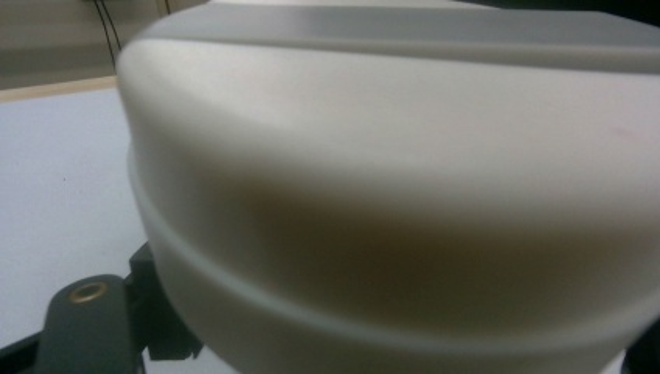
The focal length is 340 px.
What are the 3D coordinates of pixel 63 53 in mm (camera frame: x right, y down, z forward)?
(-866, -433, 1086)

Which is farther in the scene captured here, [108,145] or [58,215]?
[108,145]

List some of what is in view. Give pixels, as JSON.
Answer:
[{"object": "lid", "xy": [389, 179]}]

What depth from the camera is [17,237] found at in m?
0.167

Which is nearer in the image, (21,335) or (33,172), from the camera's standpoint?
(21,335)

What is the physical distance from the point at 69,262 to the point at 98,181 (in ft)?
0.210

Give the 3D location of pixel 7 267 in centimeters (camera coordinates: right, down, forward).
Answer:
(-14.7, 3.6, 15.3)

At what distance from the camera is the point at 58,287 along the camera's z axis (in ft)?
0.479

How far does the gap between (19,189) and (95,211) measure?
5.4 centimetres

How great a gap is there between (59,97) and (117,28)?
109.6cm

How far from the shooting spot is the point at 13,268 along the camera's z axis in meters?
0.152

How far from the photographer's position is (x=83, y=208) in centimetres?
18.5

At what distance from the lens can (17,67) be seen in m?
1.034

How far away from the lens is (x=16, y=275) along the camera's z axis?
5.90 inches

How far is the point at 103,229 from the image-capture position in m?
0.173

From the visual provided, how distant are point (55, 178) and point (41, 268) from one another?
7.5 centimetres

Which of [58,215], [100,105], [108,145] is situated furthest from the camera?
[100,105]

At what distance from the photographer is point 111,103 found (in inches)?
11.23
